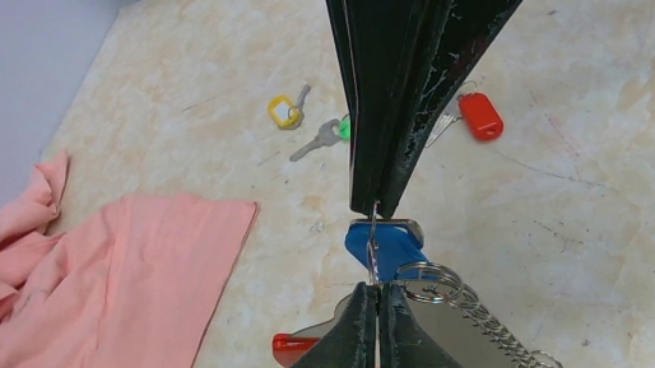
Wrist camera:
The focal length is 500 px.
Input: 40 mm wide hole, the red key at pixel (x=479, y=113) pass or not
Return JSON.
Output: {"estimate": true}
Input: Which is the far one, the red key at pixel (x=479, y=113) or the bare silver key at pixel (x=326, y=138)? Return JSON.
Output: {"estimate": "bare silver key"}
